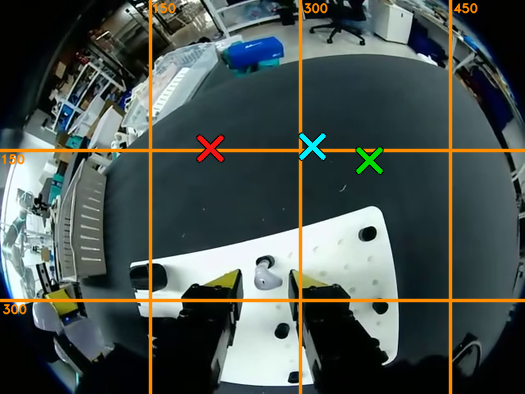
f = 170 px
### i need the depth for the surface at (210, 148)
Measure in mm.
183

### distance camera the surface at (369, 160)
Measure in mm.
135

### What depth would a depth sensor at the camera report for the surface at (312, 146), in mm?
152

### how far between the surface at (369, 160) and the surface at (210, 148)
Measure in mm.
167

